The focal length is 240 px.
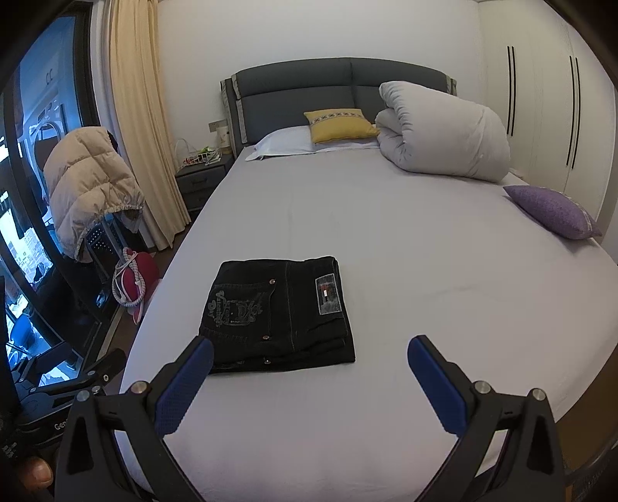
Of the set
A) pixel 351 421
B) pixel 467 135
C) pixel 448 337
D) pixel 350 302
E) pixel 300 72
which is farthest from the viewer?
pixel 300 72

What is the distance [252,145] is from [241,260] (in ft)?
5.134

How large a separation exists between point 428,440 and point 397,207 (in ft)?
2.101

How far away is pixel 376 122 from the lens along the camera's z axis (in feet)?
4.348

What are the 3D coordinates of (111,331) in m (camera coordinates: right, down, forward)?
(-1.292, 0.421, 1.101)

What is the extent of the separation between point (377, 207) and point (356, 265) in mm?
292

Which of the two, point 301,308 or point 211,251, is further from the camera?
point 211,251

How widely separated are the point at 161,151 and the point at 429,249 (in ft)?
6.415

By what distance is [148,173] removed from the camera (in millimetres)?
1364

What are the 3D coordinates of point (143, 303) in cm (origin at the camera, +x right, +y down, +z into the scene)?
(-98.3, 21.7, 114.1)

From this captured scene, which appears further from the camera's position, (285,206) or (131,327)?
(131,327)

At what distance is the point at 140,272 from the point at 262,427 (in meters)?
1.260

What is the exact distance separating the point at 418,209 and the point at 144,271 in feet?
4.632

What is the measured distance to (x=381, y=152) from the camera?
1237 millimetres

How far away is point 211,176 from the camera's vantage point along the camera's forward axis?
1.665 m

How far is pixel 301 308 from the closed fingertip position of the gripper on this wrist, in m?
0.283

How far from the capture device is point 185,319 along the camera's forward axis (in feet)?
1.390

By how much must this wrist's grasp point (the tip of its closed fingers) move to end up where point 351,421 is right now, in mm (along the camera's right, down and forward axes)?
(54, 166, 129)

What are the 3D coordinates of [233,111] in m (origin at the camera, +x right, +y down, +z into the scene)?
(-0.626, -1.278, 1.578)

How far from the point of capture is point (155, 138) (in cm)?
137.5

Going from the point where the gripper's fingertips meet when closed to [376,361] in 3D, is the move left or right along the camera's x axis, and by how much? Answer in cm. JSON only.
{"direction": "right", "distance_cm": 9.9}

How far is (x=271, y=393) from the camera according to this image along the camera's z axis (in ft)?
0.987

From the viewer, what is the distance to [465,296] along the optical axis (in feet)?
1.293

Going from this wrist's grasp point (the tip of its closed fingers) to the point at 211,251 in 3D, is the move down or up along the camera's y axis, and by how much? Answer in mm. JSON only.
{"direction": "up", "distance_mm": 76}

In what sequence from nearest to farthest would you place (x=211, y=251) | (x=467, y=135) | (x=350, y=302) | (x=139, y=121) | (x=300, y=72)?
(x=350, y=302) < (x=211, y=251) < (x=467, y=135) < (x=139, y=121) < (x=300, y=72)

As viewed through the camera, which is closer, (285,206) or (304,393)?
(304,393)

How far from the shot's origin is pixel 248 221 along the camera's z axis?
2.334 feet
